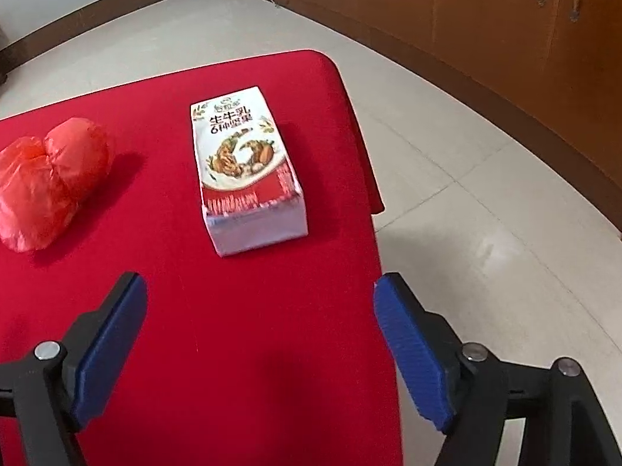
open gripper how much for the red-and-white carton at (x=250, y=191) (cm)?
For the red-and-white carton at (x=250, y=191), the width is 5.0cm.
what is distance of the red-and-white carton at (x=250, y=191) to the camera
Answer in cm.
Looking through the camera, the red-and-white carton at (x=250, y=191) is about 18.2cm away.
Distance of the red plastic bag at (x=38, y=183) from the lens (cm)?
The range from the camera to the red plastic bag at (x=38, y=183) is 21.1cm.
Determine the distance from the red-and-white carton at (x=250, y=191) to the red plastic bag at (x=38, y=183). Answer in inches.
The Euclidean distance from the red-and-white carton at (x=250, y=191) to the red plastic bag at (x=38, y=183) measures 5.8in.
